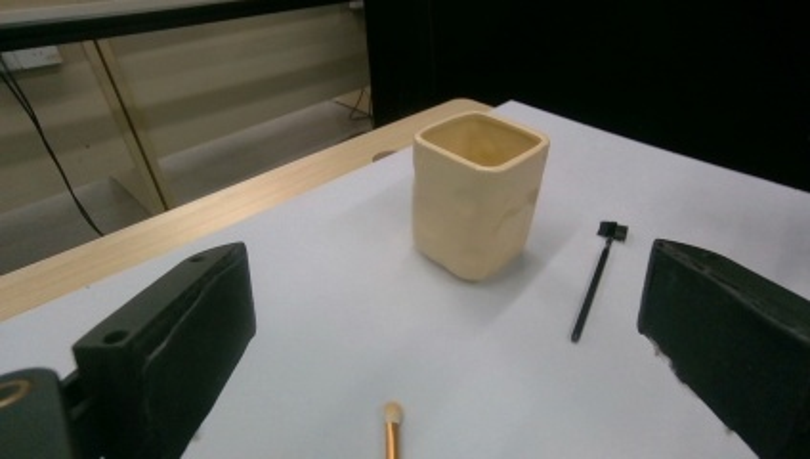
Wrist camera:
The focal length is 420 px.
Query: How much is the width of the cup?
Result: Approximately 98mm.
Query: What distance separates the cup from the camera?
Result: Approximately 299mm.
